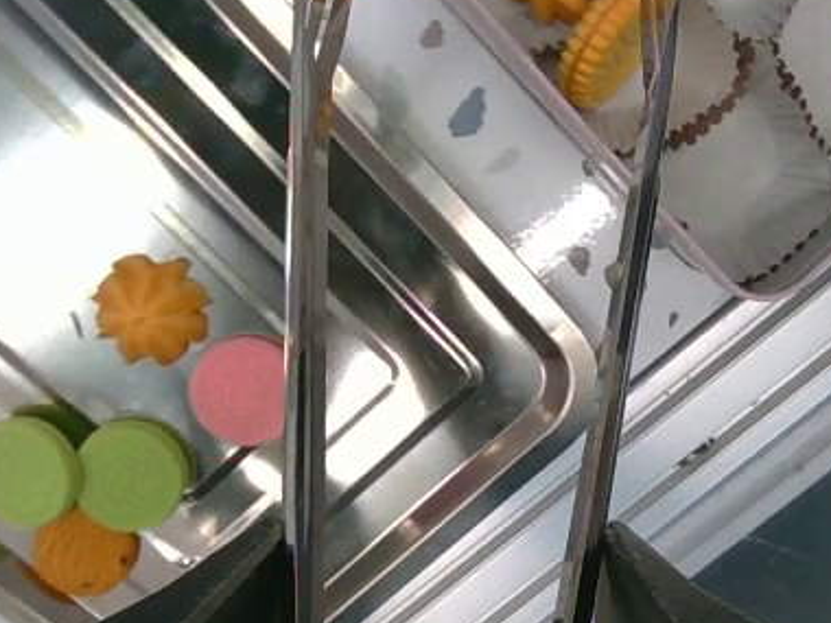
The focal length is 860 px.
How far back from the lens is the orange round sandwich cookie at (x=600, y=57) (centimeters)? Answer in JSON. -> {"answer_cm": 26.8}
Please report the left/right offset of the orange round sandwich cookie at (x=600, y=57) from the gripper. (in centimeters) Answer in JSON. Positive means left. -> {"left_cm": -4.4}
